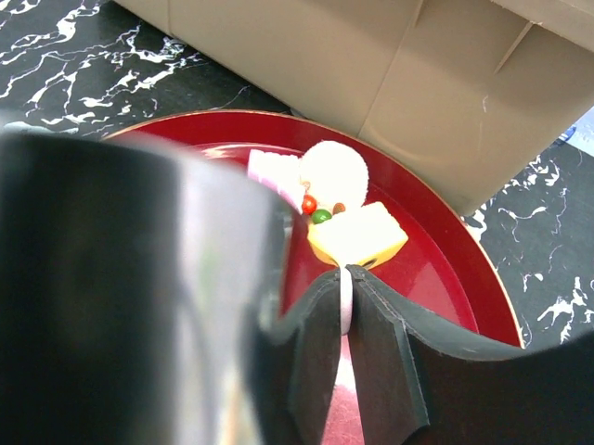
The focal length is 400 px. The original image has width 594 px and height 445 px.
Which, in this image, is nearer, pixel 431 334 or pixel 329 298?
pixel 431 334

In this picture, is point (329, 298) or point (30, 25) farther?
point (30, 25)

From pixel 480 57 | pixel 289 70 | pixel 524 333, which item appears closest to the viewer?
pixel 480 57

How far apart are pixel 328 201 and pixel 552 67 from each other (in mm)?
144

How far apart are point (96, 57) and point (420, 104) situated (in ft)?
0.887

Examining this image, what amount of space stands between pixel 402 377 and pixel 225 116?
25.3 centimetres

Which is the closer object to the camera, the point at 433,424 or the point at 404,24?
the point at 433,424

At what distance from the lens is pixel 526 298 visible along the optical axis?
11.56 inches

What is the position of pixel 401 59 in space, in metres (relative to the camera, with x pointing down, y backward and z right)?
(-0.103, -0.257, 0.066)

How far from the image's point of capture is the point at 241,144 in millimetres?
309

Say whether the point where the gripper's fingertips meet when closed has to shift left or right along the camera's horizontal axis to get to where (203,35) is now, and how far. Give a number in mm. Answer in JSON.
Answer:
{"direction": "left", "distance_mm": 66}

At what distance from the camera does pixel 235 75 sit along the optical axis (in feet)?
1.195

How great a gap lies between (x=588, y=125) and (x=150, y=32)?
446mm

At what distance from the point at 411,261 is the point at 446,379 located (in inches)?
9.12

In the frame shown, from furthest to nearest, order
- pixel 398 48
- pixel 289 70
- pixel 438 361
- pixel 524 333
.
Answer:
pixel 289 70
pixel 524 333
pixel 398 48
pixel 438 361

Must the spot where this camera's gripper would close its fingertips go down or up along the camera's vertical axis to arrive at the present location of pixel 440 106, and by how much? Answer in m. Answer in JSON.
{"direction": "up", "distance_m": 0.094}

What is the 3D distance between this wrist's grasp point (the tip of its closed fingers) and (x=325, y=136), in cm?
18.7

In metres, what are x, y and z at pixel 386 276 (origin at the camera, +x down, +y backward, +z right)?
(0.037, -0.273, 0.060)

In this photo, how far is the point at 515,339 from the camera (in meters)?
0.242

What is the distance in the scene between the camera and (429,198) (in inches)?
11.74

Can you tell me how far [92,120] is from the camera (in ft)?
0.974

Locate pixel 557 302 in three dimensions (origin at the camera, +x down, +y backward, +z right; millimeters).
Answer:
(58, -298, 189)

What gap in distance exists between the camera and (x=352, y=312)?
132mm

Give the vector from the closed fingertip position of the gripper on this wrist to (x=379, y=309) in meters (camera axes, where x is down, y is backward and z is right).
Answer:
(0.002, 0.048, 0.034)

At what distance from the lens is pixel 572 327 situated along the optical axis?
288 millimetres

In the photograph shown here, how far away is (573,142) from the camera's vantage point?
42.5 cm
